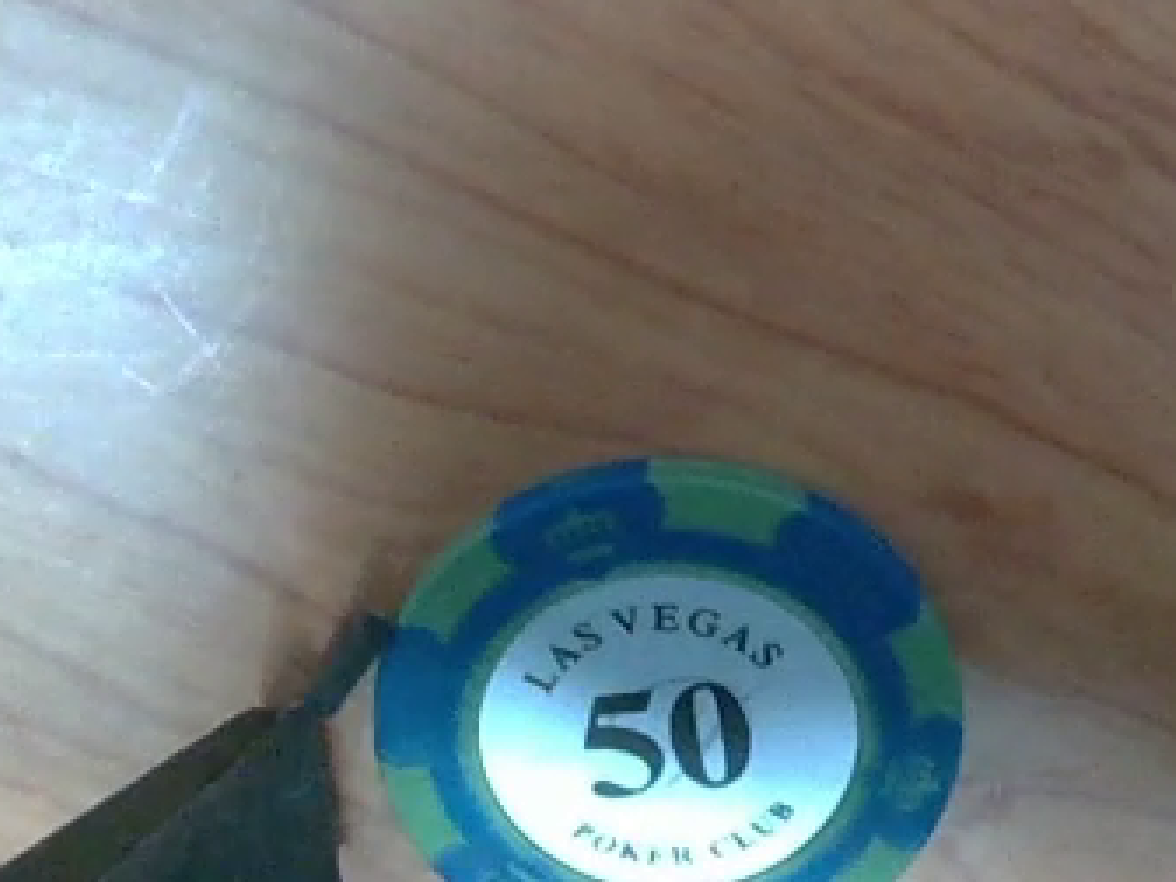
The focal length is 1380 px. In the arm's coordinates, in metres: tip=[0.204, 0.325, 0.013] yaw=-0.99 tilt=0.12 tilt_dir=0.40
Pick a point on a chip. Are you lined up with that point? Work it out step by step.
Chip: pixel (666, 687)
Where the gripper would land: (797, 784)
Gap right in the picture ~ -0.009 m
Gap up in the picture ~ 0.010 m
Picture right, in the arm's axes = (cos(yaw), sin(yaw)) = (cos(-0.99), sin(-0.99)) = (0.549, -0.836)
Picture up, in the arm's axes = (-sin(yaw), cos(yaw)) = (0.836, 0.549)
Move = gap right * picture right + gap up * picture up = -0.009 * (0.549, -0.836) + 0.010 * (0.836, 0.549) = (0.003, 0.013) m
Goal = tip + move = (0.204, 0.325) + (0.003, 0.013) = (0.207, 0.338) m
Length of the move = sqrt(0.003**2 + 0.013**2) = 0.013 m
Lined up (within 0.02 m)? 0.013 < 0.02, so yes
